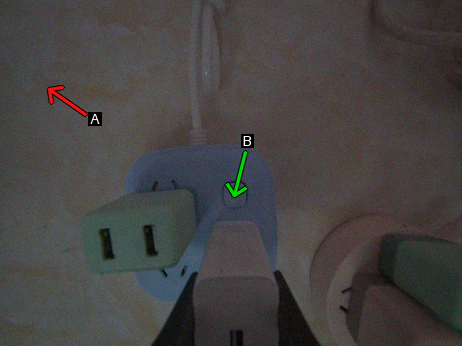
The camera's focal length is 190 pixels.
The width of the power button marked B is 0.015 m.
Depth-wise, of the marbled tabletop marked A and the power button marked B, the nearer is the power button.
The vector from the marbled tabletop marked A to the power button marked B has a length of 0.158 m.
